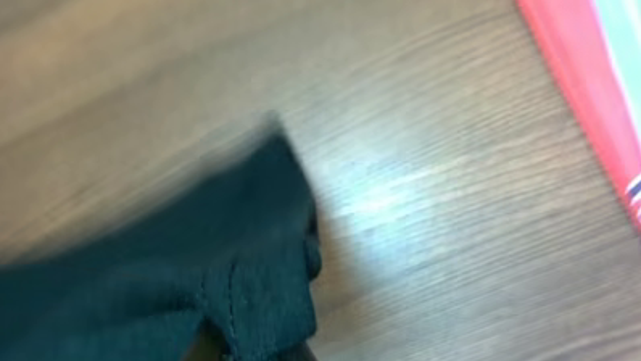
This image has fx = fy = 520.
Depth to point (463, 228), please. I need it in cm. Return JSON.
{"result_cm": 46.5}
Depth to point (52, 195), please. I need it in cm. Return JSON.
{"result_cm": 53.4}
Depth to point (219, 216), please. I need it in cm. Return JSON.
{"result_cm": 48.8}
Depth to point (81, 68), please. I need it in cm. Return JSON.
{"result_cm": 56.6}
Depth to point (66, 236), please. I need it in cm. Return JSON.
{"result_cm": 52.0}
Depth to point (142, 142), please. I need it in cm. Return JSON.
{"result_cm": 53.1}
